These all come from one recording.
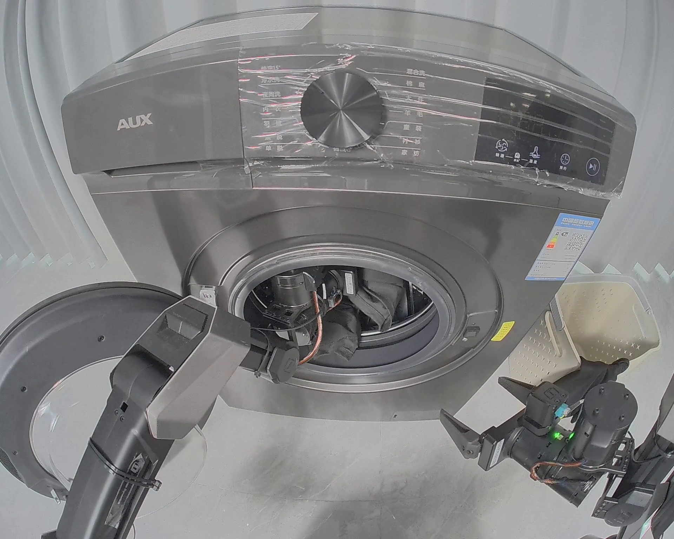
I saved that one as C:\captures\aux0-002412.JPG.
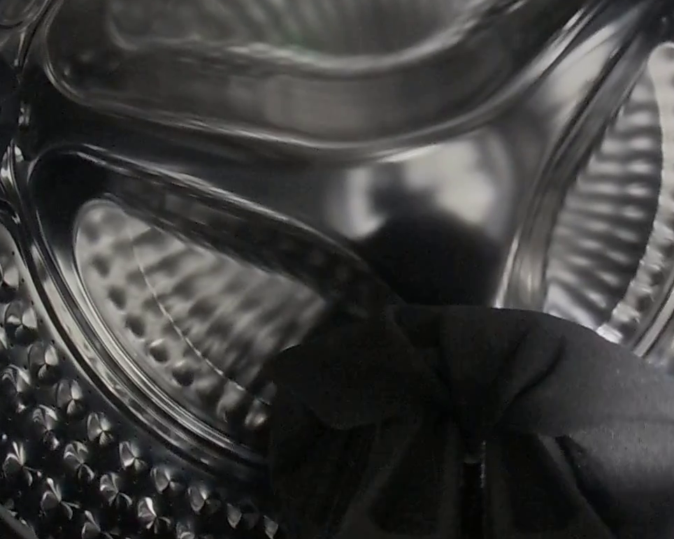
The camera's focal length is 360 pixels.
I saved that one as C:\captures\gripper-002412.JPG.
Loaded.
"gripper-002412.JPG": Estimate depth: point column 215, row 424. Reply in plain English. Looks like 25.4 centimeters.
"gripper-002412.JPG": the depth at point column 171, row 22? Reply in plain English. Approximately 17.6 centimeters.
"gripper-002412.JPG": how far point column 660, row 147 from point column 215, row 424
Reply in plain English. It's about 36.8 centimeters.
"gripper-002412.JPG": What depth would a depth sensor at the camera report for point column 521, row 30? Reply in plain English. 14.4 centimeters from the camera.
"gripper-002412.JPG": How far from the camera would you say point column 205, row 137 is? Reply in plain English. Around 18.2 centimeters.
